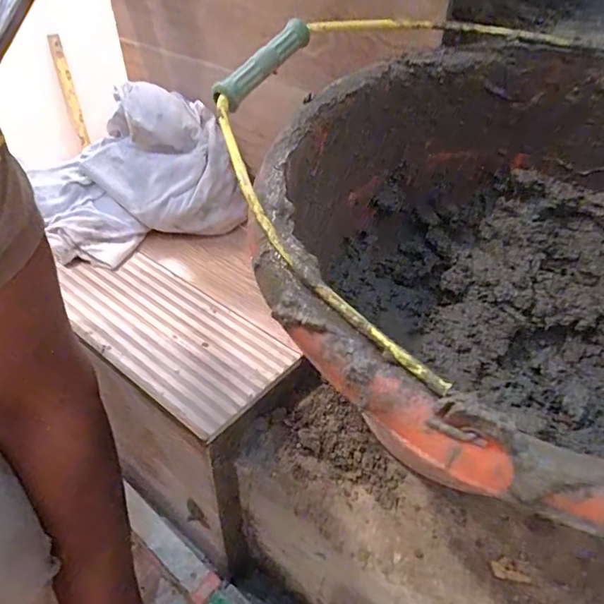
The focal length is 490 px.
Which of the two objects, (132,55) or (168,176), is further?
(132,55)

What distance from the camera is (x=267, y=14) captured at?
0.429 metres

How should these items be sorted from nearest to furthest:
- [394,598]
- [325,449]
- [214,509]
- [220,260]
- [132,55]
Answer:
[394,598]
[325,449]
[214,509]
[220,260]
[132,55]

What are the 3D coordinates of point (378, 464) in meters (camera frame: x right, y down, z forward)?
(0.054, 0.116, 0.352)

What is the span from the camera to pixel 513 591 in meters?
0.293

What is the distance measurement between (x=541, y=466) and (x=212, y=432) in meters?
0.218

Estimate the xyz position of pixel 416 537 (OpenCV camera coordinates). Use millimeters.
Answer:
(74, 151, 317)

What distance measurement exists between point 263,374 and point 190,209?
0.200 meters

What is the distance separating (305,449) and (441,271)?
0.165 m

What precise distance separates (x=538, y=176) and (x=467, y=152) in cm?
5.2

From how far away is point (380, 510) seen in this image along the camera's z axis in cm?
32.9

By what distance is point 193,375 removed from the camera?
36.6 centimetres

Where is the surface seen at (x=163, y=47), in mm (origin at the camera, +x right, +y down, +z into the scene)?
(-150, -274, 533)

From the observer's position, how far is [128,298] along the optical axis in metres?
0.427

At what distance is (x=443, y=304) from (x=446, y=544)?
16.1 cm

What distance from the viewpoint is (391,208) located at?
1.189ft

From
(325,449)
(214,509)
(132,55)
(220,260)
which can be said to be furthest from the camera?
(132,55)

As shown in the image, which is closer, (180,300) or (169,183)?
(180,300)

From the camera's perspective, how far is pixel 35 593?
301mm

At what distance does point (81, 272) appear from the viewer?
1.464ft

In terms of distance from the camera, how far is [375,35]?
0.375 meters

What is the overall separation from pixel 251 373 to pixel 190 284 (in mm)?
122
